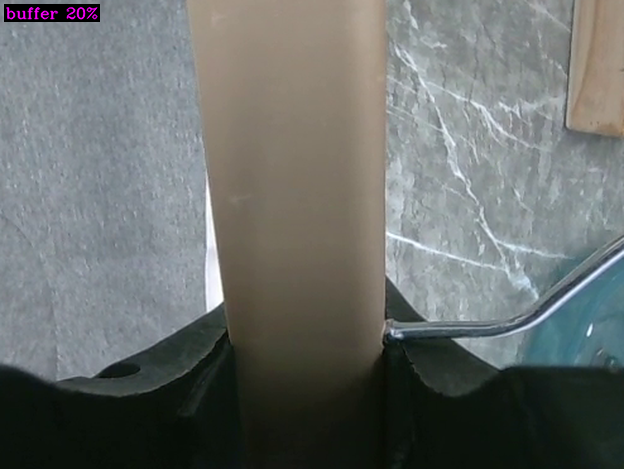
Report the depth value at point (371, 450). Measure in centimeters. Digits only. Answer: 8.9
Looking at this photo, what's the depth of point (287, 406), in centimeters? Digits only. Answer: 8.8
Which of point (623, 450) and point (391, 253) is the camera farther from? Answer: point (391, 253)
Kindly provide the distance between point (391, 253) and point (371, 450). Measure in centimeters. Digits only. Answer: 26.9
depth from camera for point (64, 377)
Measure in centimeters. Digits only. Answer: 31.1
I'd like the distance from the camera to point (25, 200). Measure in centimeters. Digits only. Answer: 27.4
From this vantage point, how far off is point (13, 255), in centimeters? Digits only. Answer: 28.1
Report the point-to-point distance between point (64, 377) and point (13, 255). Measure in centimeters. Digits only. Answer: 8.2
